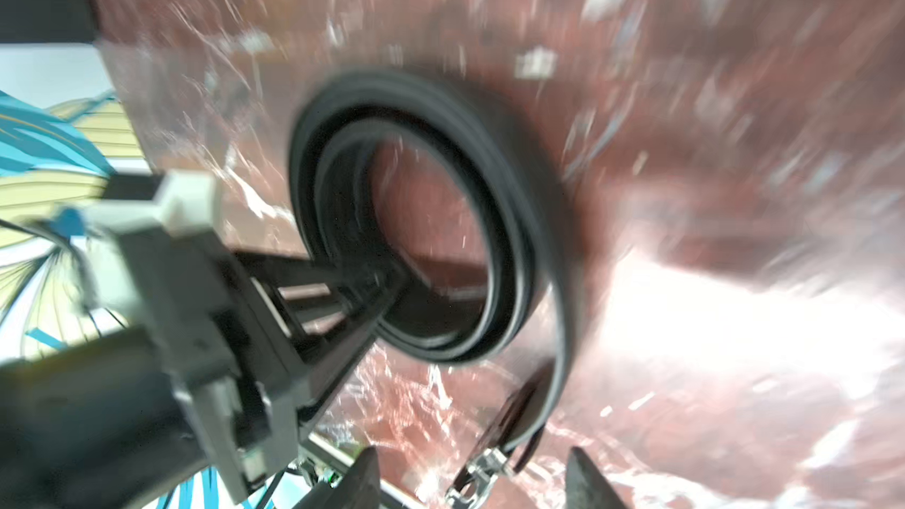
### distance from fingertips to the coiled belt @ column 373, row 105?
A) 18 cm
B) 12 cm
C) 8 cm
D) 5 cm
B)

